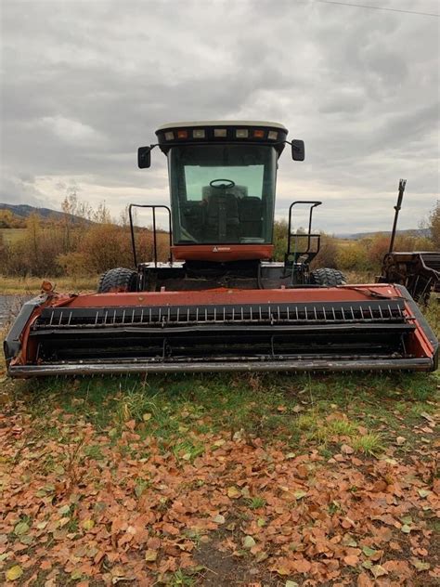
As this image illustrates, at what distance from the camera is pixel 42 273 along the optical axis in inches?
1116

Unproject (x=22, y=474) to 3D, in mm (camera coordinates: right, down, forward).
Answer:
(-1533, 1403, 3467)

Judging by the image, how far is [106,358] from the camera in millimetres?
4758

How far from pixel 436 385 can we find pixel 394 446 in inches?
56.2

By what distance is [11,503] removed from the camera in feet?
10.2

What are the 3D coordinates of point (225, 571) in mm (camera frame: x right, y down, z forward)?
(28, 1528, 2453)

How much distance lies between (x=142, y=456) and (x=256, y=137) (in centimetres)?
440

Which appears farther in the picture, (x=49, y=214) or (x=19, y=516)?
(x=49, y=214)

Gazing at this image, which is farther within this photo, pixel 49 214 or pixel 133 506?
pixel 49 214

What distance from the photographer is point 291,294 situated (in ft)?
16.0

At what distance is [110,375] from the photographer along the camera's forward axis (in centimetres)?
488

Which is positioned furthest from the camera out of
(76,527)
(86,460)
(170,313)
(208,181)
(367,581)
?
(208,181)

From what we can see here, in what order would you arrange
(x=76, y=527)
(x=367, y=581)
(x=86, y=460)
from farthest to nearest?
(x=86, y=460), (x=76, y=527), (x=367, y=581)

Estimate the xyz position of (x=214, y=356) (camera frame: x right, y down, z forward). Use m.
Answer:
(-0.05, 0.67, 4.74)

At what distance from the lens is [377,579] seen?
2.35 metres

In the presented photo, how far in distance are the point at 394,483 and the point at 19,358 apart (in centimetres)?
350

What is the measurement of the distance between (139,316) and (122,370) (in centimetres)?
70

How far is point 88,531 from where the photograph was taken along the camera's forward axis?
2.80m

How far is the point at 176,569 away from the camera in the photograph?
247cm

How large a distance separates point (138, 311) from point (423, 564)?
335 centimetres

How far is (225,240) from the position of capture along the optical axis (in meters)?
6.33

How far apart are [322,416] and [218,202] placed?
11.2 ft

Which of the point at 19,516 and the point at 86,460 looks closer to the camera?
the point at 19,516
